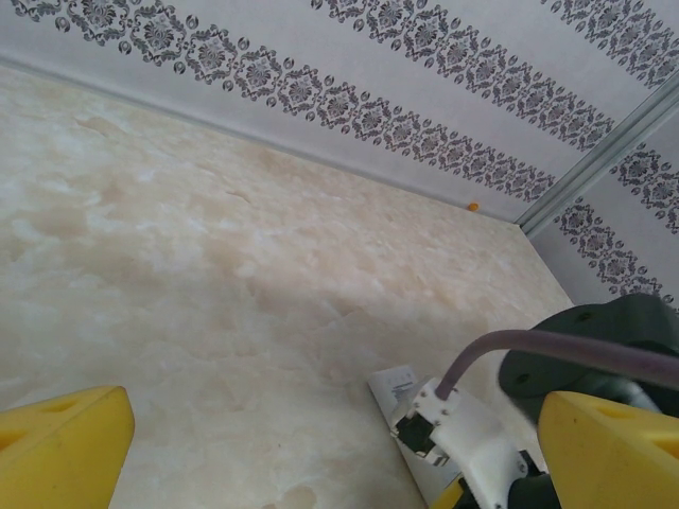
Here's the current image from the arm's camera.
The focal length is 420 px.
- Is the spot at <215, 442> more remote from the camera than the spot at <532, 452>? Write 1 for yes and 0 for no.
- 0
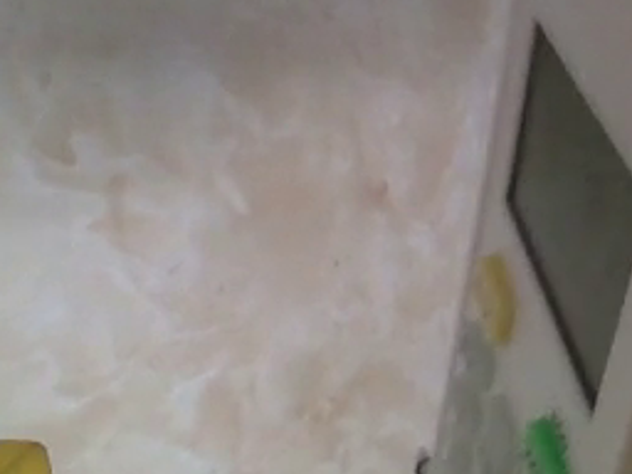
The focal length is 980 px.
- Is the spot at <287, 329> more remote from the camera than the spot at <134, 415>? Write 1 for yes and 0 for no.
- 1
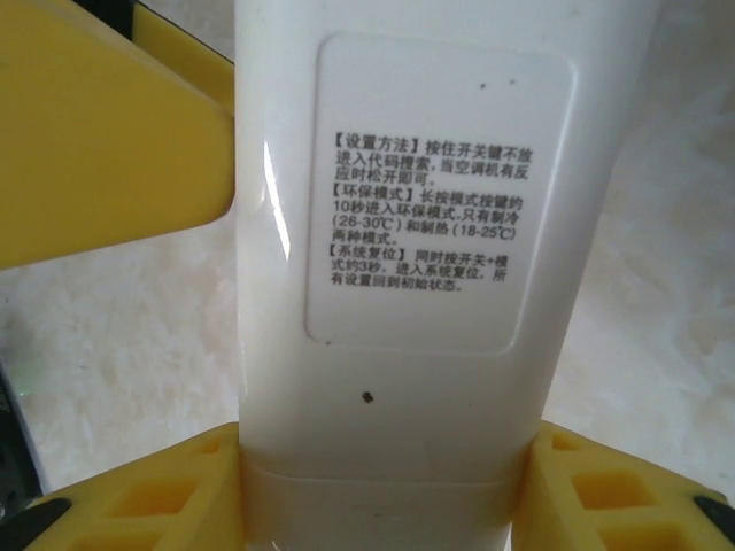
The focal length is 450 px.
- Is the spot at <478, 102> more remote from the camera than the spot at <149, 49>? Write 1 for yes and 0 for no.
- 0
